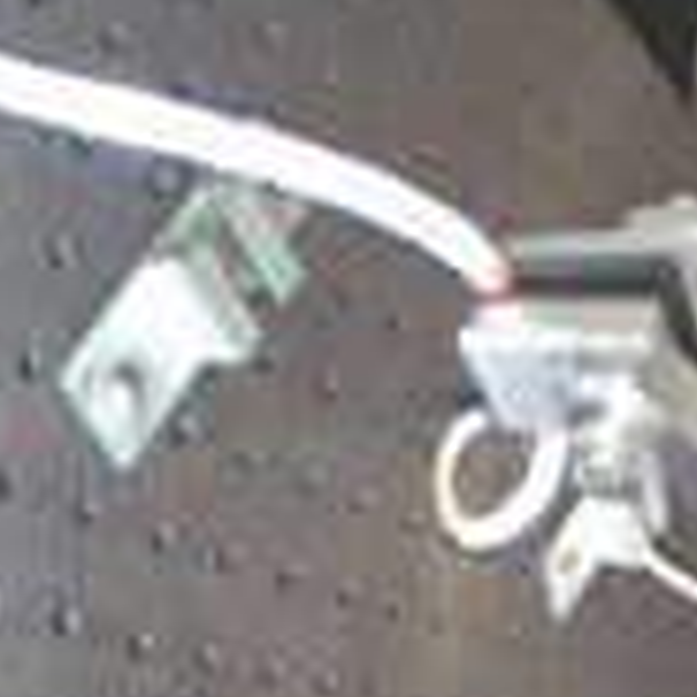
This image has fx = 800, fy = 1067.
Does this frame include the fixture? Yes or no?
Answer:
yes
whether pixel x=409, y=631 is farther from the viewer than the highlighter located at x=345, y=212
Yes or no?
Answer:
I don't see any highlighter in this image.
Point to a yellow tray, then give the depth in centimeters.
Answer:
No yellow tray in view, so I can't say.
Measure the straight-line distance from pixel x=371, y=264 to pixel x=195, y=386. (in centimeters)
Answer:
~8 centimeters
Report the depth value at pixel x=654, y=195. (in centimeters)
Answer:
~40 centimeters
